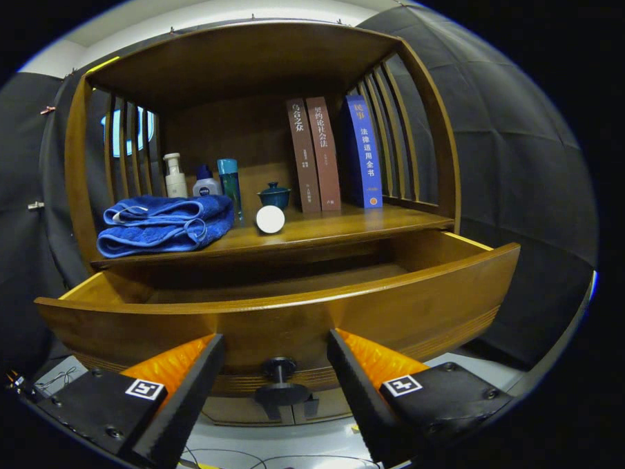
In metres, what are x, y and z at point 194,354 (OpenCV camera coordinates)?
(-0.062, 0.077, 0.096)

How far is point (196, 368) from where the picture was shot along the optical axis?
80 mm

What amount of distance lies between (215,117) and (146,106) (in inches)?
8.10

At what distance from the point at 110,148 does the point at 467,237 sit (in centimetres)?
112.4

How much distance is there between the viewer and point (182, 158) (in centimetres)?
51.4

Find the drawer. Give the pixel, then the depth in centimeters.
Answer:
(275, 309), 12.9 centimeters

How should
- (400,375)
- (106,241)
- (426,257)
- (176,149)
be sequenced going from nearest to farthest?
1. (400,375)
2. (106,241)
3. (426,257)
4. (176,149)

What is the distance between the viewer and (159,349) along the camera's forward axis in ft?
0.396

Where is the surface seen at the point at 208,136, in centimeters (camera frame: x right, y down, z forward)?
(-26.8, -31.3, 51.5)

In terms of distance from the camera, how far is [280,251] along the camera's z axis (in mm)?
255

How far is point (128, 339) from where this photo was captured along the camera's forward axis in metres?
0.114

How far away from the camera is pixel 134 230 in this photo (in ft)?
0.738

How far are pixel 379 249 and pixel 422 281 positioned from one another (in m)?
0.301

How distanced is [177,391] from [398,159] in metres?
0.481

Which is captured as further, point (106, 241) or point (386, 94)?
point (386, 94)

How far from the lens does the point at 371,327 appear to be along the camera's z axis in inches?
5.76

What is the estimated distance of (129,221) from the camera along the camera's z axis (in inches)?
9.28

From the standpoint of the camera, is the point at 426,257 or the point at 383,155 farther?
the point at 383,155
